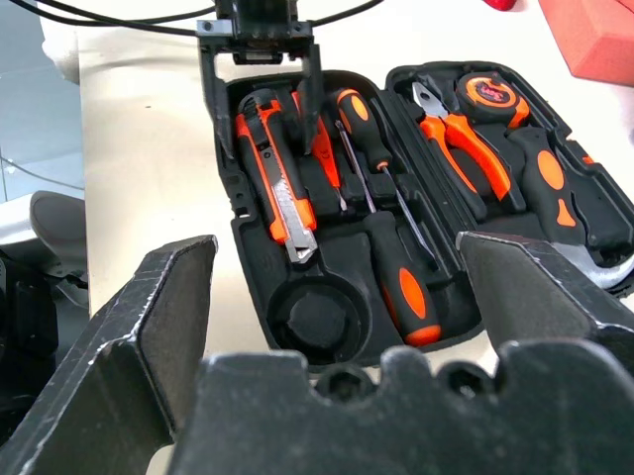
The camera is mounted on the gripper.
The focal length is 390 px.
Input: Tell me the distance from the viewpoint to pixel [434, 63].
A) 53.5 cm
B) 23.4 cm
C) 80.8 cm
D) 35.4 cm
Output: D
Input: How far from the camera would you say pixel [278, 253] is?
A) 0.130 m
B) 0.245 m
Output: B
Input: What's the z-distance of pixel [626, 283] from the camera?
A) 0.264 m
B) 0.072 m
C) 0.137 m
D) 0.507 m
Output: A
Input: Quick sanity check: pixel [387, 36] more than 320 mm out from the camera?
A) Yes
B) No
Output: A
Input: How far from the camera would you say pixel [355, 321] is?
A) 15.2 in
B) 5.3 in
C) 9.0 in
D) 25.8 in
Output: C
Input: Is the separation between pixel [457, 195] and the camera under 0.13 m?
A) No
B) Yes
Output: A
